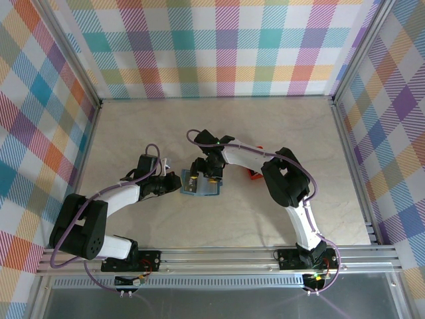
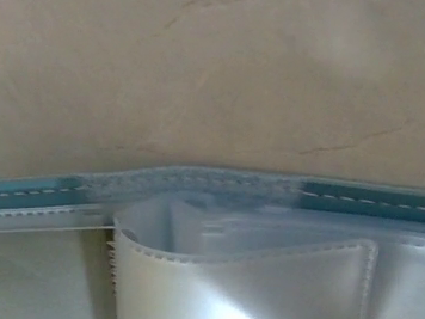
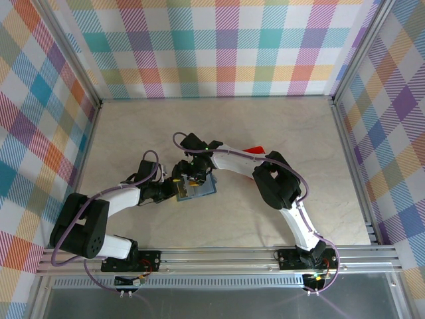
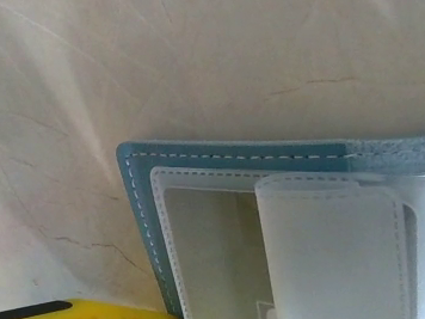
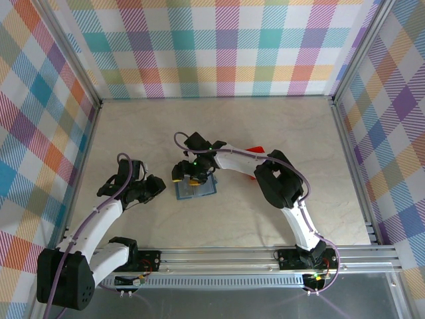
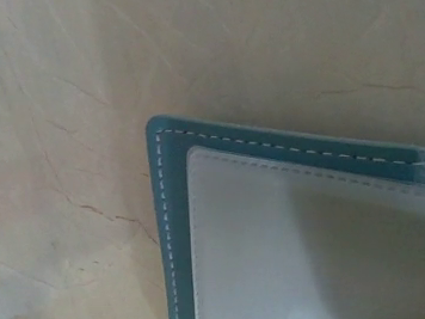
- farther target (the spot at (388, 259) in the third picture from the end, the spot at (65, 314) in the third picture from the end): the spot at (65, 314) in the third picture from the end
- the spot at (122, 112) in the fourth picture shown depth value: 12.0 cm
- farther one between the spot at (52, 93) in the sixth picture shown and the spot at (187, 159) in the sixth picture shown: the spot at (52, 93) in the sixth picture shown
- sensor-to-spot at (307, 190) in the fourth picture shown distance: 9.0 cm
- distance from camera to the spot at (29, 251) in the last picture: 19.4 cm
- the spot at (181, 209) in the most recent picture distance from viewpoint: 11.1 cm
